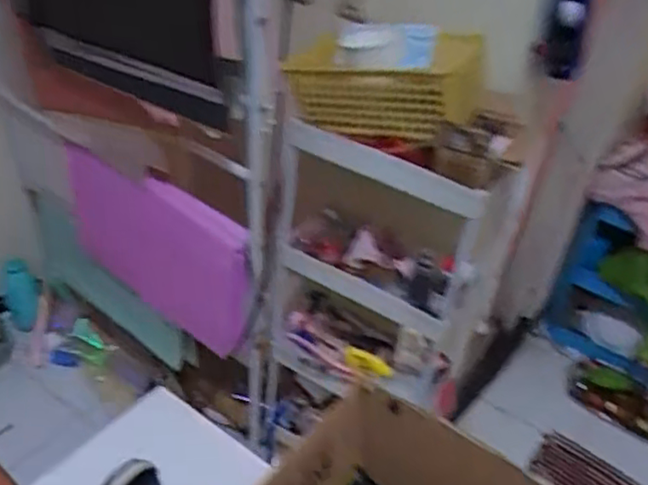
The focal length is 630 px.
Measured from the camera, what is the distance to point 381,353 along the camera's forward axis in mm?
1299

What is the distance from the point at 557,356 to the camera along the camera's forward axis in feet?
6.809

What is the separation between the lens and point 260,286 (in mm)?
1280

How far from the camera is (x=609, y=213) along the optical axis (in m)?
1.846

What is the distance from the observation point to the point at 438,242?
47.99 inches

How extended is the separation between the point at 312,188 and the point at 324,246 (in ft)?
0.508

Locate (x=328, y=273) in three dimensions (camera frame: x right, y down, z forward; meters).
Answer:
(0.007, 0.055, 1.115)

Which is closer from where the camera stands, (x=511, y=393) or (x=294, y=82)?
(x=294, y=82)

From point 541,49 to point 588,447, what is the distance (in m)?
1.337

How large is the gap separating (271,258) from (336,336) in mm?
242

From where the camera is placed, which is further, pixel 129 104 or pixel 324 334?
pixel 324 334

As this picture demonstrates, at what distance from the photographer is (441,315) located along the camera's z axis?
3.516ft

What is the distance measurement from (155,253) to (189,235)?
0.495 feet

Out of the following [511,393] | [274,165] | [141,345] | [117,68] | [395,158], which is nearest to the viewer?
[395,158]

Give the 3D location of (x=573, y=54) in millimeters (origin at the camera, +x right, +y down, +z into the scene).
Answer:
(410, -308, 1041)

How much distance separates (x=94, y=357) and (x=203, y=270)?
643 mm

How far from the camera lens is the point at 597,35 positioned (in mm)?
1667

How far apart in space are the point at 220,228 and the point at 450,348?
1.859 ft

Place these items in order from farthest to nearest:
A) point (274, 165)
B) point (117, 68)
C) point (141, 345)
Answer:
1. point (141, 345)
2. point (274, 165)
3. point (117, 68)

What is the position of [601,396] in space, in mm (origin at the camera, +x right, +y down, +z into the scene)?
(859, 476, 1966)

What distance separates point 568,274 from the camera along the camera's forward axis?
2.019m

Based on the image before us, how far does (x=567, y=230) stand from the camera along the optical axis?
6.433 feet

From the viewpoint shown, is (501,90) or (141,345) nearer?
(501,90)
